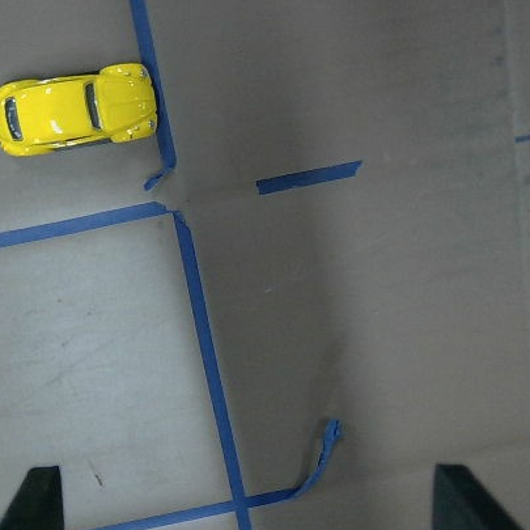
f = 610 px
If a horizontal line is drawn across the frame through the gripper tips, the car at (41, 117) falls above it.
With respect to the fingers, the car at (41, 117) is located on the left.
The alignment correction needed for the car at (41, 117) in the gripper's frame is 11.3 centimeters to the left and 11.9 centimeters up.
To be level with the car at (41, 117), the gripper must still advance 22.9 centimeters.
